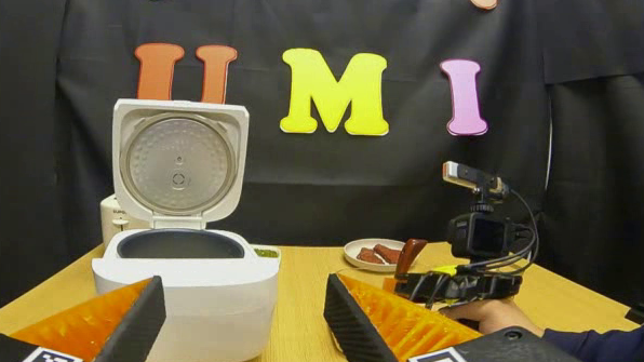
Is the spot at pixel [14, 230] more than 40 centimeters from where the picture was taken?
yes
